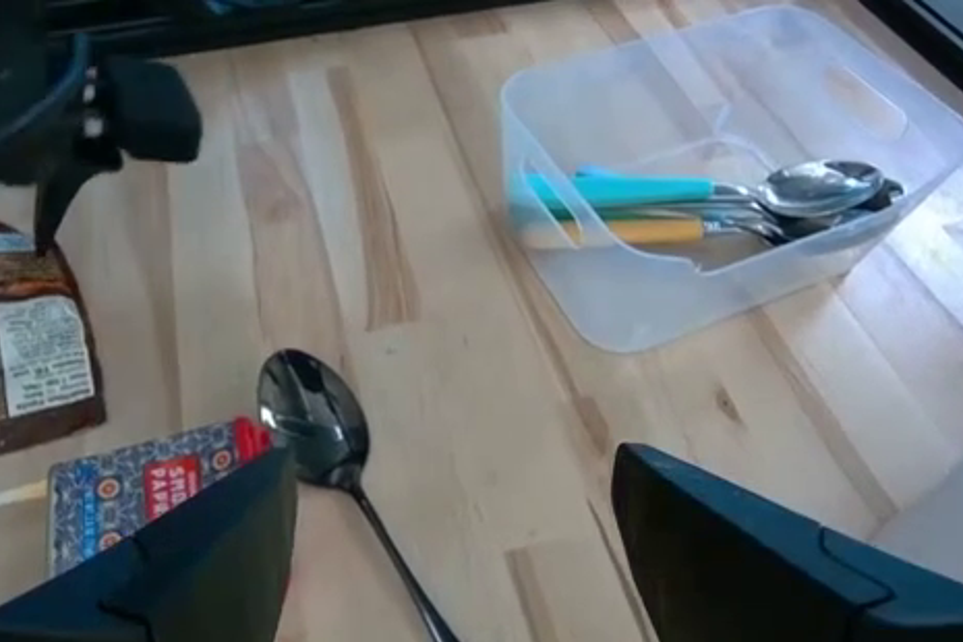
How far in front of the end effector tip, along its axis, is the dark-handled spoon at (309, 423)? Reply in plain English.
7.0 inches along the approach axis.
Left of the end effector or right of it, where's the dark-handled spoon at (309, 423)? Reply in plain English.
Left, I think.
The packet at (13, 371) within 20 inches of the fingers' ends? (Y/N)
Y
